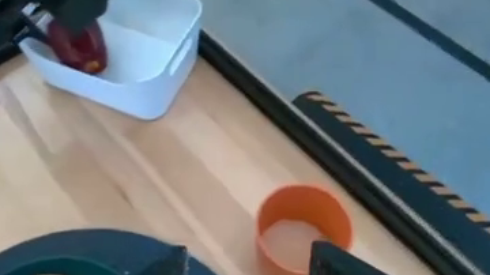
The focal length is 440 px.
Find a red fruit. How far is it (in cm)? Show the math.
Pixel: (79, 49)
Endpoints: (52, 47), (105, 47)
Size in the image = 105 − 52 = 53 px
Real size ≈ 6.0 cm
Depth = focal length × real size / size in the image = 440 × 6.0 / 53 = 49.8 cm
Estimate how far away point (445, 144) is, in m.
1.441
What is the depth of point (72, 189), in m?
0.492
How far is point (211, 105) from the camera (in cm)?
53.8
